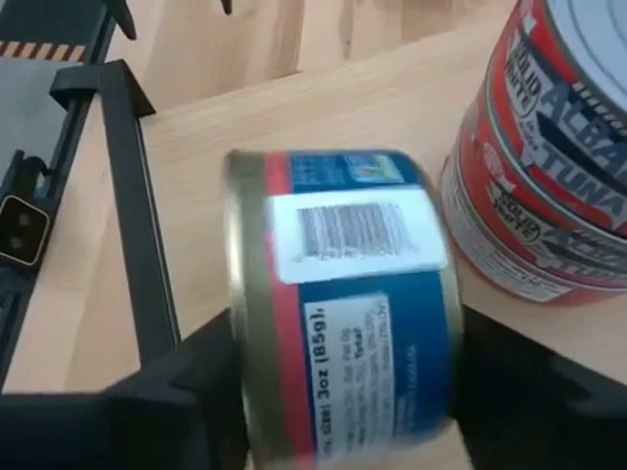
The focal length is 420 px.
Tell which is farther away: the spot at (144,358) or the spot at (563,34).
the spot at (144,358)

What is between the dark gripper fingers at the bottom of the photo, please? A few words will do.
A can with a barcode

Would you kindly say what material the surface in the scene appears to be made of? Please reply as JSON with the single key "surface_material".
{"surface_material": "wood"}

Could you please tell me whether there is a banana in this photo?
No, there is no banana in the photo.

What's the distance to the blue-and-red labelled round tin near (341,294) from the camera position? Roughly is fine.
0.07 meters

